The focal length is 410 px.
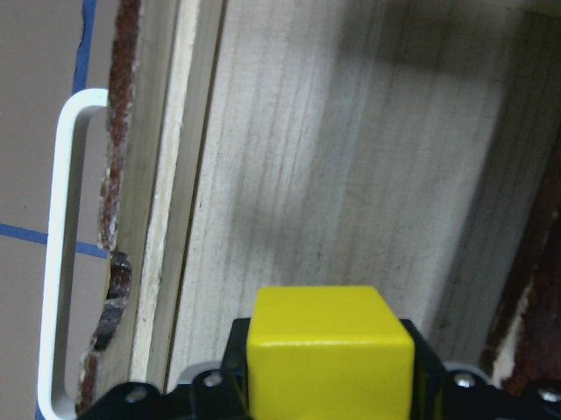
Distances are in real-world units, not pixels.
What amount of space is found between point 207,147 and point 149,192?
51mm

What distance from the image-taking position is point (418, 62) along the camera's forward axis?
200 millimetres

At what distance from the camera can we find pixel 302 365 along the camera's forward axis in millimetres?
126

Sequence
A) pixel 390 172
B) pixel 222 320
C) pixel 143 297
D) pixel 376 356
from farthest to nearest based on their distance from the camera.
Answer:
pixel 222 320 > pixel 390 172 > pixel 143 297 > pixel 376 356

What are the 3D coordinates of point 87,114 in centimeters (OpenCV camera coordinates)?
(-8.7, -4.1, 17.8)

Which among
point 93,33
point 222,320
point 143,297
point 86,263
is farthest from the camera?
point 86,263

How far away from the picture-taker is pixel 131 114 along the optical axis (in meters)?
0.139

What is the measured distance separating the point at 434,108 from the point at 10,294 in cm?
37.7

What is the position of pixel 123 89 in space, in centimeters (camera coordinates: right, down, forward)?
(-5.5, -4.0, 13.7)

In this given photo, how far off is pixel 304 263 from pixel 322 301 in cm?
6.9

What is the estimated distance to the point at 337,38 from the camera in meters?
0.198

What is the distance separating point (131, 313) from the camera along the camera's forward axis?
7.13 inches

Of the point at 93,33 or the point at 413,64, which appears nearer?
the point at 413,64

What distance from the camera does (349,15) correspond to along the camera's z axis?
7.69 inches

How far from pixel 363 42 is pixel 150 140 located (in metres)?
0.112

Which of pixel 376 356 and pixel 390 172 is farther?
pixel 390 172

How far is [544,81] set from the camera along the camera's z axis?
0.659 feet

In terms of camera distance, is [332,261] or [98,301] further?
[98,301]

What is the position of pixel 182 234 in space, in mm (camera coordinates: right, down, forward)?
(-54, 13, 212)

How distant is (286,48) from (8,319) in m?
0.350

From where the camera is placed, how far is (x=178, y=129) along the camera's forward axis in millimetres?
171

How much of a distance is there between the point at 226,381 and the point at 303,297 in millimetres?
58

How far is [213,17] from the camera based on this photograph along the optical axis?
18.2cm
